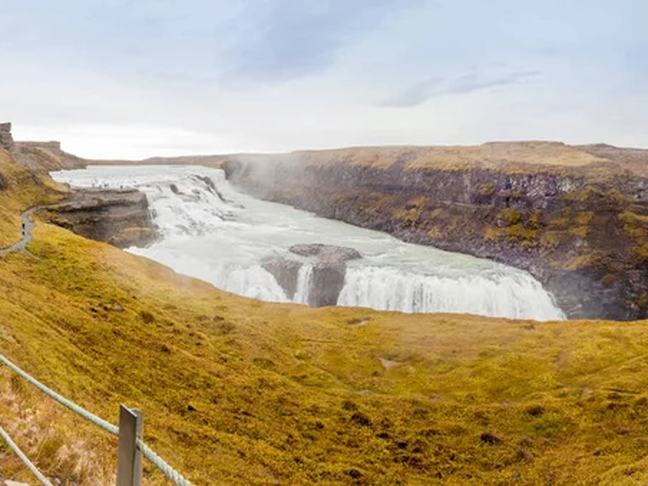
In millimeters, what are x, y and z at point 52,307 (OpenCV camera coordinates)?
(-20053, 4787, 38917)

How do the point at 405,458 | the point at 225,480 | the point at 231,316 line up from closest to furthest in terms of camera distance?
1. the point at 225,480
2. the point at 405,458
3. the point at 231,316

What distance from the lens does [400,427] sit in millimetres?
38371

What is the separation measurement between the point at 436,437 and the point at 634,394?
1854 cm

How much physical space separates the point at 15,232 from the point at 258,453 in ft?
172

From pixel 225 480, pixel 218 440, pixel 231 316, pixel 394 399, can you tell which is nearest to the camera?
pixel 225 480

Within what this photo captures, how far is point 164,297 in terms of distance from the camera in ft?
190

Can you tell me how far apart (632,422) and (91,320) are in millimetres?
41978

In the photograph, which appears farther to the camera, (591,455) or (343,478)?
(591,455)

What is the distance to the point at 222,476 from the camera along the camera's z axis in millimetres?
22420

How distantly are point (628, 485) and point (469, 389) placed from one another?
1855 centimetres

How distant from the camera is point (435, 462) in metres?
33.9

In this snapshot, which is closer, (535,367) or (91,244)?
(535,367)

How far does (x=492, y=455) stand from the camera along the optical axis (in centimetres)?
3546

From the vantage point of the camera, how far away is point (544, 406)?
41.8 m

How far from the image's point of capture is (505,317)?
72.2 metres

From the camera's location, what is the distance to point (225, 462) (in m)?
24.7

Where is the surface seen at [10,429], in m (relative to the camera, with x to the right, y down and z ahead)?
(-6.13, 3.66, 10.34)

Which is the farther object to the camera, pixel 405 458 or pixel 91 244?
pixel 91 244

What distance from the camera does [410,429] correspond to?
3837 centimetres

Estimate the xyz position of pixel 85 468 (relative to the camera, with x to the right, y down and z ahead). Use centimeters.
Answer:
(-469, 444, 1034)

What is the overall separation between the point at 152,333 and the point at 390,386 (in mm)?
21629

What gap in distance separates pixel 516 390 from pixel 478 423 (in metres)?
7.87
